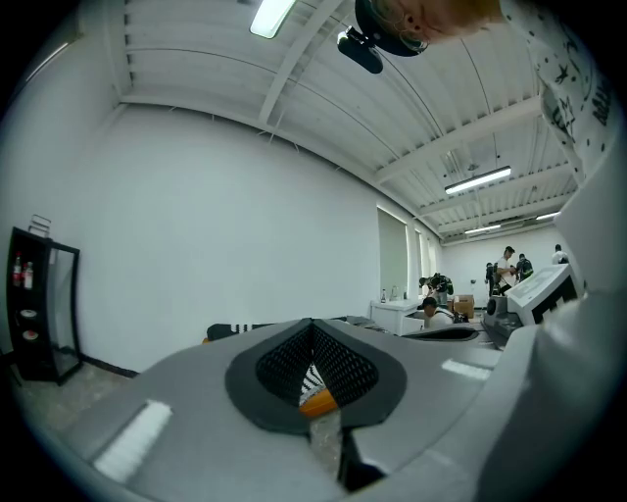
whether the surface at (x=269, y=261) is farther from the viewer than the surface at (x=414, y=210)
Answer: nope
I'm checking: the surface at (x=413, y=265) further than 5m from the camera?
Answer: nope
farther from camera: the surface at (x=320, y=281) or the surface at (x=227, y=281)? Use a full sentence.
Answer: Depth comparison of the surface at (x=320, y=281) and the surface at (x=227, y=281): the farther is the surface at (x=320, y=281).
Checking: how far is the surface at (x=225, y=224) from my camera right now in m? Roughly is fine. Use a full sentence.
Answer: In this image, the depth of the surface at (x=225, y=224) is roughly 1.2m.
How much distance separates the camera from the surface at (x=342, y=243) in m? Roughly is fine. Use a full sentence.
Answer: From the lens, the surface at (x=342, y=243) is about 1.8m away.
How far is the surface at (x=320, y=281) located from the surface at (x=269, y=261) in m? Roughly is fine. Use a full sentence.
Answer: A string stretched from the surface at (x=320, y=281) to the surface at (x=269, y=261) would measure 0.6m.
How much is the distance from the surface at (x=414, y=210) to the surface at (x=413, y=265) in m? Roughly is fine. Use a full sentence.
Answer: The surface at (x=414, y=210) and the surface at (x=413, y=265) are 1.3m apart.
